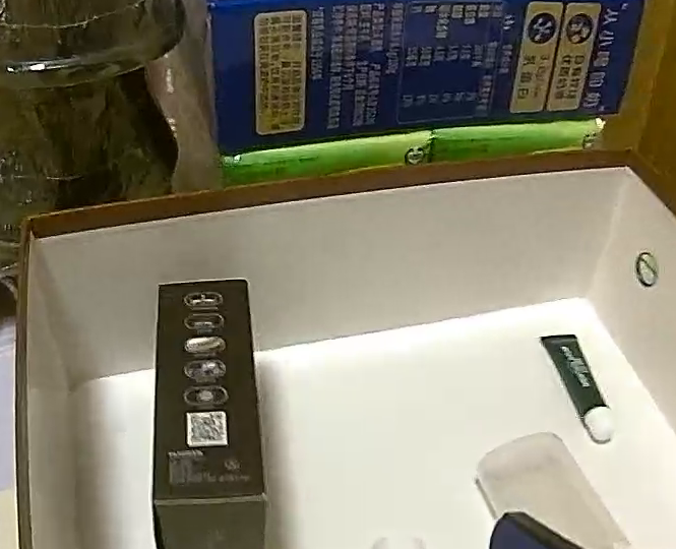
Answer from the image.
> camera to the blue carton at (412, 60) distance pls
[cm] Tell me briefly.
That's 42.6 cm.
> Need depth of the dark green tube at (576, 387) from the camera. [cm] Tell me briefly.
It's 42.9 cm away.
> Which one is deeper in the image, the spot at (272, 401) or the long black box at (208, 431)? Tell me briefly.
The spot at (272, 401), by depth.
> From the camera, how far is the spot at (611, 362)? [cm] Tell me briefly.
About 45.5 cm.
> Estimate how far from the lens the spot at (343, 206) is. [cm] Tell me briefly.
Somewhere near 38.8 cm.
